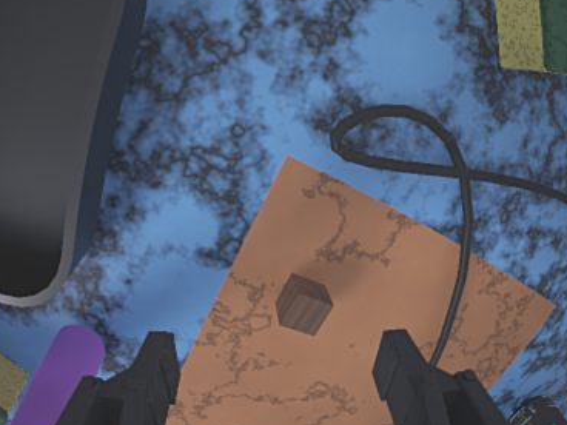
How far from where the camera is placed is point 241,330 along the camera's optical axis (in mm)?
182

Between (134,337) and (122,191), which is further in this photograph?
(134,337)

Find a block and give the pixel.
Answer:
[302, 305]

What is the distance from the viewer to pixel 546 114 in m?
0.163

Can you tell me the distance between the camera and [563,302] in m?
0.215

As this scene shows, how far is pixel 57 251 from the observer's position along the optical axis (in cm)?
15.1

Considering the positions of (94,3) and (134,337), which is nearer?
(94,3)

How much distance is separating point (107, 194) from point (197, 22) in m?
0.082

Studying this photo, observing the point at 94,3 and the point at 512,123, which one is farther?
the point at 512,123

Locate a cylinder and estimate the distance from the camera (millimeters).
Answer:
(50,396), 121 millimeters

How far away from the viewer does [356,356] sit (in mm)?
199

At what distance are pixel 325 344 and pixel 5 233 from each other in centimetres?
17.6

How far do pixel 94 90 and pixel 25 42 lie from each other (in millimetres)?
56

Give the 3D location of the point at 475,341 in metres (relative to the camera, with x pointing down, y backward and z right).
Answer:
(0.081, -0.211, 0.127)

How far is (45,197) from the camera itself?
14.2 cm

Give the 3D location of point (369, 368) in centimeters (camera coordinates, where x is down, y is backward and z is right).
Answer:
(9.2, -20.4, 5.2)

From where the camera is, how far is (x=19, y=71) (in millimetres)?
121

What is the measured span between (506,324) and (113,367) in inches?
9.78

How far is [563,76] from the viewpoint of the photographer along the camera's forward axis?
15.7 centimetres
